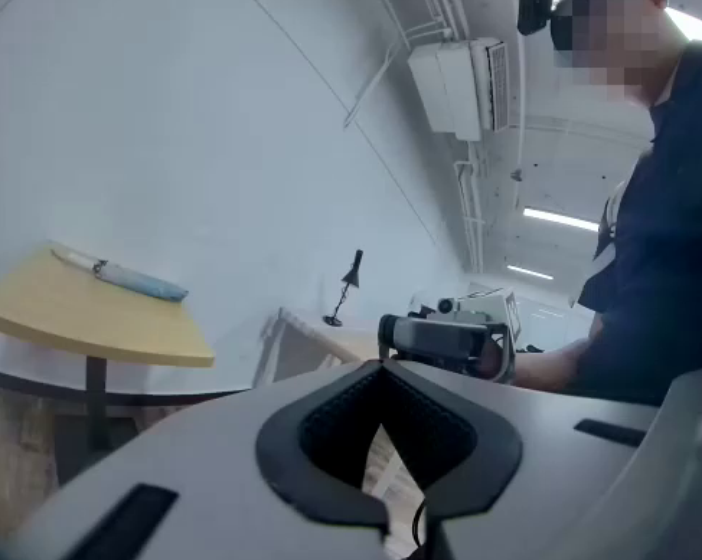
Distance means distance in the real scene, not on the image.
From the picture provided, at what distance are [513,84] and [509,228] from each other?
3.897 metres

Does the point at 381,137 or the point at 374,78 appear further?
the point at 381,137

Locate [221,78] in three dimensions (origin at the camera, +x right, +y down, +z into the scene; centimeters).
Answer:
(-65.1, -91.4, 70.3)

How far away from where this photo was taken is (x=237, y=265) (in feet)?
3.811

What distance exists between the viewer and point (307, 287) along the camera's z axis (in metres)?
1.609

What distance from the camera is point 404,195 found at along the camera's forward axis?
220.8cm

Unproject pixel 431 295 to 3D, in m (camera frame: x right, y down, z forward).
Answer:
(1.526, 0.326, 3.982)

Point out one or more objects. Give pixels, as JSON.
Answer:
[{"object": "umbrella", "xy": [127, 274]}]

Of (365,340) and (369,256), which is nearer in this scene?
(365,340)

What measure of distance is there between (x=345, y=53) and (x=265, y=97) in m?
0.739

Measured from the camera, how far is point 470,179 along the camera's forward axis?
228.0 centimetres

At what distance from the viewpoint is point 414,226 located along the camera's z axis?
2615 millimetres

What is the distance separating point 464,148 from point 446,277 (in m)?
2.691

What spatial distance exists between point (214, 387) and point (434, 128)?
293.3 centimetres

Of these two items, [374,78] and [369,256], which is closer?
[374,78]

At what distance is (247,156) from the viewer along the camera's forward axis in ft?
3.198

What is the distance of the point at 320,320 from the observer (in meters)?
1.475

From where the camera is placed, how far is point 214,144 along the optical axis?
83.7 centimetres
